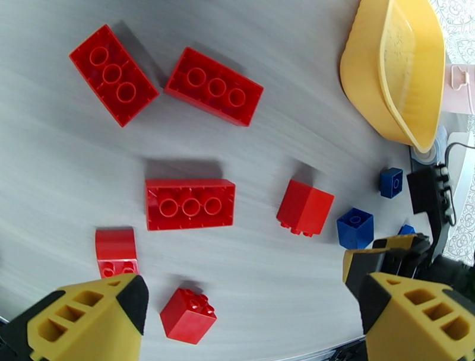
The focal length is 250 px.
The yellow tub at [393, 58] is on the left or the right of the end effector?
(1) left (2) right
(2)
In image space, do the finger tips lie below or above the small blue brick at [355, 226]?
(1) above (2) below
(2)
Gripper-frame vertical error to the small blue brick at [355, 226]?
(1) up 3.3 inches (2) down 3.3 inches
(2)
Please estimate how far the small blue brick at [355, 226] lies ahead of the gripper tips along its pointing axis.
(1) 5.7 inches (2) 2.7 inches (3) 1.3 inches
(1)
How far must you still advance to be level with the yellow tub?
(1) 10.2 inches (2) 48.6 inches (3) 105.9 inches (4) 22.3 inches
(1)
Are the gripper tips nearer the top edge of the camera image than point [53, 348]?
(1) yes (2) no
(1)
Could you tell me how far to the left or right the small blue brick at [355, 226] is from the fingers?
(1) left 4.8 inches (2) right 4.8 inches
(2)
